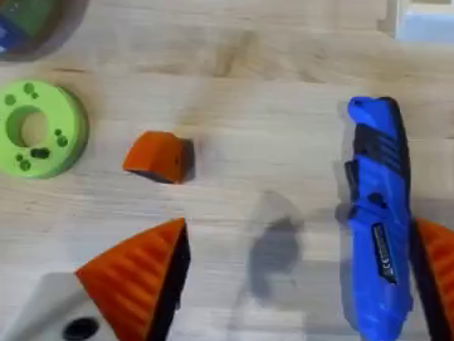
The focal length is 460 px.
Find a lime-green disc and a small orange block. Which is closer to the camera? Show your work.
Lime-green disc: pixel (25, 98), depth ≈ 40.6 cm
Small orange block: pixel (156, 160), depth ≈ 34.7 cm
Depths: 34.7 < 40.6
Answer: small orange block
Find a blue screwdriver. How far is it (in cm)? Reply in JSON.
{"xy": [377, 169], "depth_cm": 37.8}
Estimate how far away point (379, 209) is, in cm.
37.3
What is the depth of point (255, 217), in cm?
41.5
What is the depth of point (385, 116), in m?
0.381
